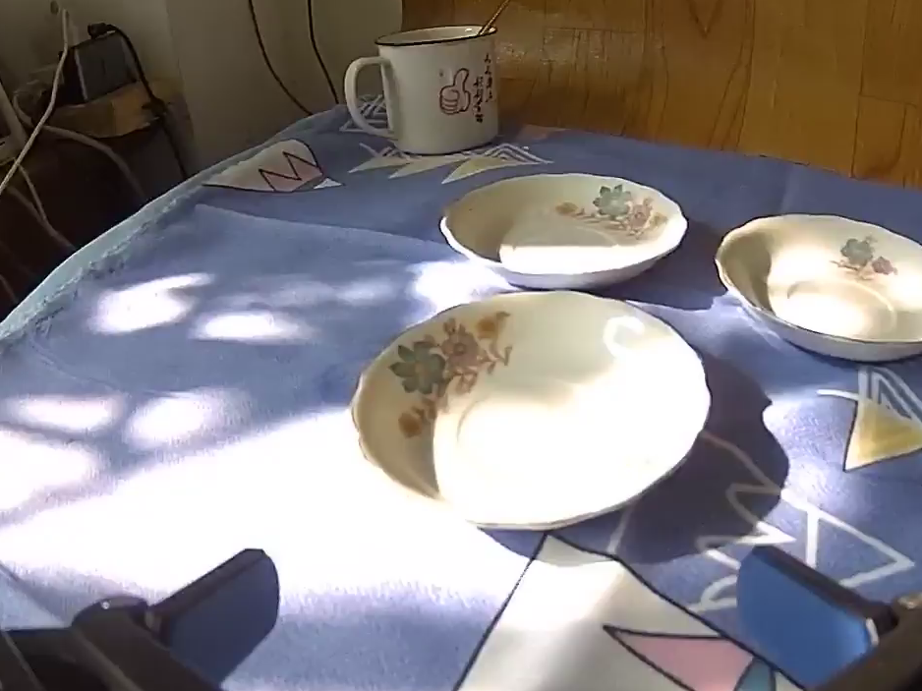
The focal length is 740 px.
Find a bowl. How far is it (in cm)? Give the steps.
Location: (541, 407)
Edge pixels: (365, 453), (702, 366)
Apparent span = √((702 − 365)² + (453 − 366)²) = 348 px
Actual span ≈ 11.5 cm
Depth = focal length × actual span ÷ apparent span = 740 × 11.5 ÷ 348 = 24.5 cm
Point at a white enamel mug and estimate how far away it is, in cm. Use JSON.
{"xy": [437, 75], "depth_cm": 48.0}
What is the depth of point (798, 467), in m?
0.234
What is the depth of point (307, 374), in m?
0.294
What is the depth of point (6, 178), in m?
0.464
